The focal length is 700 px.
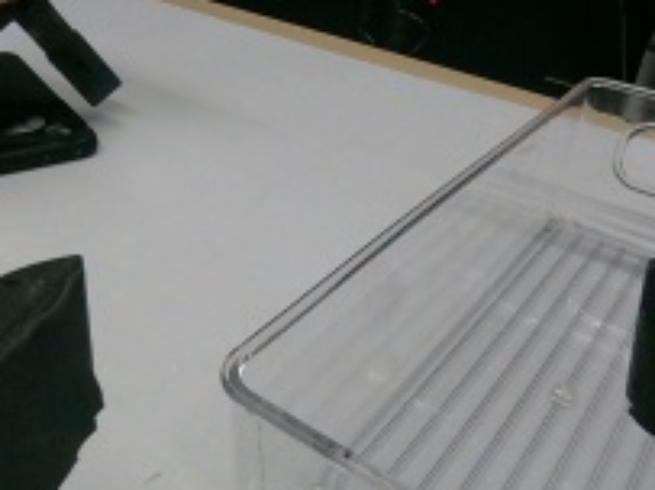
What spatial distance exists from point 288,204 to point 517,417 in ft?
0.523

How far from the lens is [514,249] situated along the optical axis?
316mm

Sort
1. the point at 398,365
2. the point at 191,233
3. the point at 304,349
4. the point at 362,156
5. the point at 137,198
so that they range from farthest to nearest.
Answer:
the point at 362,156 > the point at 137,198 > the point at 191,233 > the point at 398,365 > the point at 304,349

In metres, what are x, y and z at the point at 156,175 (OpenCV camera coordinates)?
(-0.089, -0.036, 0.363)

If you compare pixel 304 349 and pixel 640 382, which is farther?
pixel 304 349

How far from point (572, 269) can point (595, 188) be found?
0.167 feet

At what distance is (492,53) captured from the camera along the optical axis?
80.86 inches

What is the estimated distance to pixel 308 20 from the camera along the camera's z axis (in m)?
1.744

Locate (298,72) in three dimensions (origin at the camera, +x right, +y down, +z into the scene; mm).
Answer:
(-22, -126, 514)

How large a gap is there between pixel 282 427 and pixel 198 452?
0.096 meters

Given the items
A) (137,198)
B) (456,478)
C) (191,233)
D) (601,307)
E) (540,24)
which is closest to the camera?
(456,478)

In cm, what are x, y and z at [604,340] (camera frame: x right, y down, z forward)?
(10.8, 3.7, 27.7)

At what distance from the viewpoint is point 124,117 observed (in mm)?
422

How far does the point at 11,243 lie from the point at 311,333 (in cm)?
18.9

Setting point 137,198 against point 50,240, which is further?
point 137,198

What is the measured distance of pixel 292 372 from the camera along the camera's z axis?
0.164 m

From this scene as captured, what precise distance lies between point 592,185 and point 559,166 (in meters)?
0.024

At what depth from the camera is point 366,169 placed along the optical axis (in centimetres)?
38.8

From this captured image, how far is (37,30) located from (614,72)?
1765 millimetres

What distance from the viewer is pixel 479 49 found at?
207.6cm

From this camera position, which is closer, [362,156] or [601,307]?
[601,307]

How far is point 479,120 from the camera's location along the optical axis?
462 millimetres

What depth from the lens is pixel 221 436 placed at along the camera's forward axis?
0.719 feet
